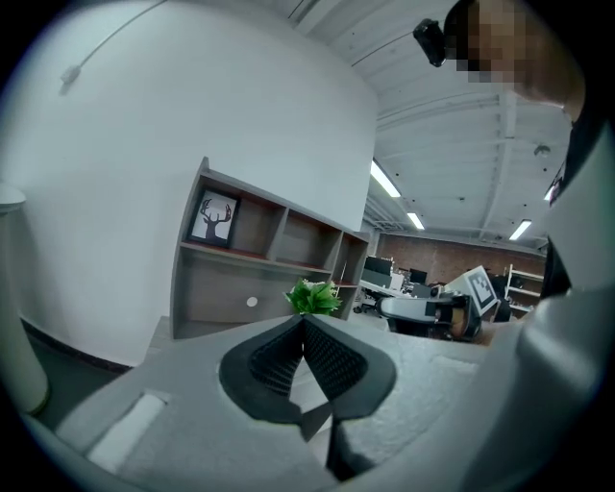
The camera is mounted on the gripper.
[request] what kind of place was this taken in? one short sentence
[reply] It's an indoor office space with desks and monitors in the background.
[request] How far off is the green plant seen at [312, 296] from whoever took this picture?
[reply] 0.423 m or so.
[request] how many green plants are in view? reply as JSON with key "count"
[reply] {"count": 1}
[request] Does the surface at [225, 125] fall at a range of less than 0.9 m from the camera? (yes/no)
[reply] Yes.
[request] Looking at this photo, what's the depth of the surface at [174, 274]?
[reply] Its depth is about 0.338 m.
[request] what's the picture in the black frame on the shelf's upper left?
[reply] antlered deer head silhouette
